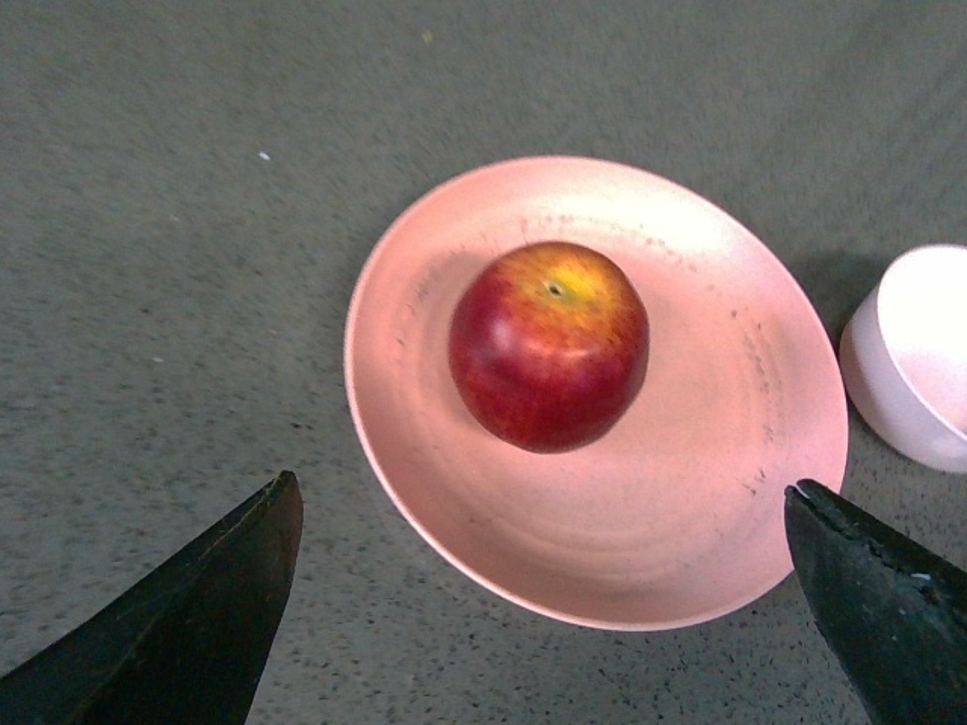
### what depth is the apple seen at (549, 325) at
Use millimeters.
Close to 209 mm.

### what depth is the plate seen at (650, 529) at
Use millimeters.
Close to 256 mm.

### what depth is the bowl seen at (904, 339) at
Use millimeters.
Close to 323 mm.

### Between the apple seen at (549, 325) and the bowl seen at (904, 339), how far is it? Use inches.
About 9.2 in, straight-line.

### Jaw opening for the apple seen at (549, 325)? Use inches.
Looks like 3.1 in.

